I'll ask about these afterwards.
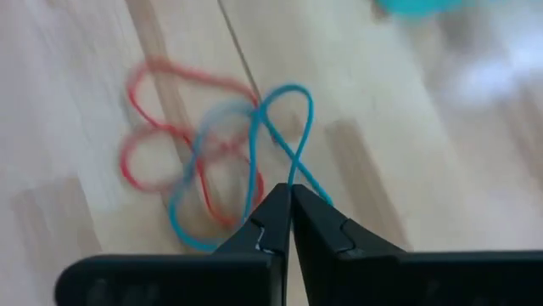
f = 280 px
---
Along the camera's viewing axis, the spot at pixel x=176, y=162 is 5.0 in out.
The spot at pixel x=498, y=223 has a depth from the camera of 5.4 in.
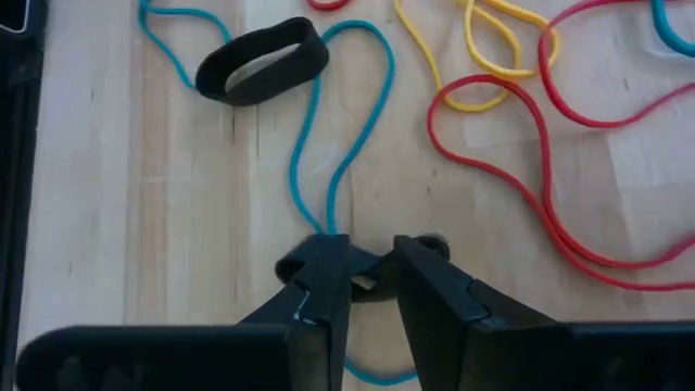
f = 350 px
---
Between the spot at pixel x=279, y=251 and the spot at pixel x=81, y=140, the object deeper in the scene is the spot at pixel x=81, y=140.
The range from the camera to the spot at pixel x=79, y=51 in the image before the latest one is 5.2 in.
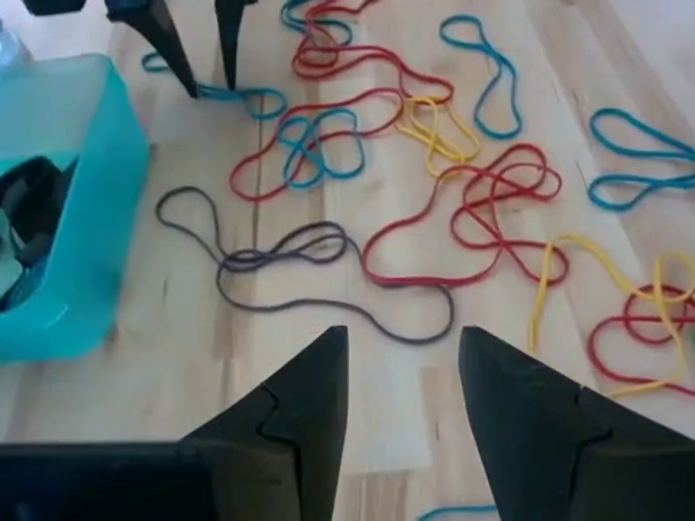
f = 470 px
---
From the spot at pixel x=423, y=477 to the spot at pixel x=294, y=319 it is 4.2 in.
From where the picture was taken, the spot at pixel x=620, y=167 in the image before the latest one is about 4.4 in away.
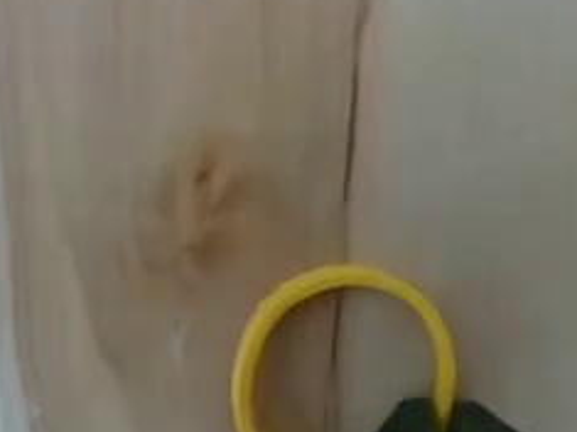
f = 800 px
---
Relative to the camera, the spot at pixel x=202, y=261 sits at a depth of 3.5 in.
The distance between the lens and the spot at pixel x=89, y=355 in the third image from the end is 1.4 in.
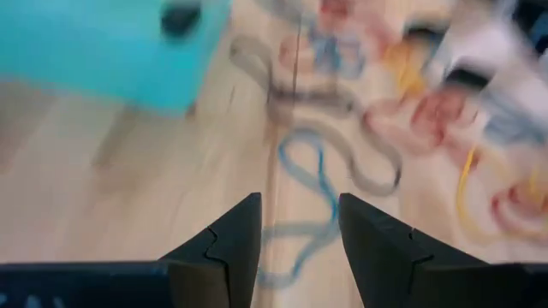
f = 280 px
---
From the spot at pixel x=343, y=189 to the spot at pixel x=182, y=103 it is 5.6 in.
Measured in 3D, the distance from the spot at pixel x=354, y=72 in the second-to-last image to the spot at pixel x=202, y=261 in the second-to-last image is 1.0 in.
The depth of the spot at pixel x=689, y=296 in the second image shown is 4.0 in.
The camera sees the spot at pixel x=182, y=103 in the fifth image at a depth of 8.7 in.
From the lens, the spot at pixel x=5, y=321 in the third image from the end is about 8.4 in away.
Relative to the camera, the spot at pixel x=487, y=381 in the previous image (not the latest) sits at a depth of 3.8 in.
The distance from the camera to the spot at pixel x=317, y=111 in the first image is 5.4 in.
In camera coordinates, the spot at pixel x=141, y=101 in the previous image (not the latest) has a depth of 3.4 in.
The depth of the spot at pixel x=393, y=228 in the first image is 5.2 in.
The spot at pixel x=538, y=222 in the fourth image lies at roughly 3.6 in from the camera.
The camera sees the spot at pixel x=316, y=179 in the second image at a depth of 5.6 in.
